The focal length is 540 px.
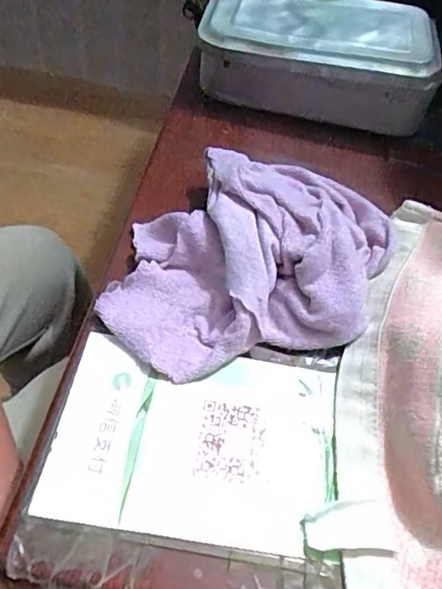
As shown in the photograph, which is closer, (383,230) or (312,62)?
(383,230)

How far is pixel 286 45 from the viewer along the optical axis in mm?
417

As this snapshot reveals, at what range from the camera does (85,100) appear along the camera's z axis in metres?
1.452

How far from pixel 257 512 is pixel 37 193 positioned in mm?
1314

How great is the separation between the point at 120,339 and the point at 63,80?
4.315 ft

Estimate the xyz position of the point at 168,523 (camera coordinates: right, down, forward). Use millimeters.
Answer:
(-25, 109, 263)

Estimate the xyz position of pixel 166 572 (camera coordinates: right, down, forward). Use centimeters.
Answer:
(-2.5, 12.7, 25.3)

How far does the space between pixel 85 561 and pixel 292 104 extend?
366mm

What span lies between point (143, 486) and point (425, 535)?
0.464 ft

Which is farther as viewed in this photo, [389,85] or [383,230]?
[389,85]

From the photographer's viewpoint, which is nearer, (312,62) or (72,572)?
(72,572)

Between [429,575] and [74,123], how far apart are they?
4.792 ft

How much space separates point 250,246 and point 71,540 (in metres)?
0.177

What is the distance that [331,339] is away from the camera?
31.7 cm

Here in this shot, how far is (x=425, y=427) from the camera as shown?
0.884 feet

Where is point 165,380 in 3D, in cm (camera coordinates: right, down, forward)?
(-3.1, 4.8, 30.4)

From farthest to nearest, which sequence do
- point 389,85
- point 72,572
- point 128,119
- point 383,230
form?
1. point 128,119
2. point 389,85
3. point 383,230
4. point 72,572

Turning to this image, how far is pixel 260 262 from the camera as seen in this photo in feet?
1.031

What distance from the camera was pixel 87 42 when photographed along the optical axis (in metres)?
1.254

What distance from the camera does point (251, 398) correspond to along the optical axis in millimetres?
303

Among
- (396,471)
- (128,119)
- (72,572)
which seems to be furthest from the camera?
(128,119)

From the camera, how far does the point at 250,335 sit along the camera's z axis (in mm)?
308

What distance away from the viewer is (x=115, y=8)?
107.8 centimetres
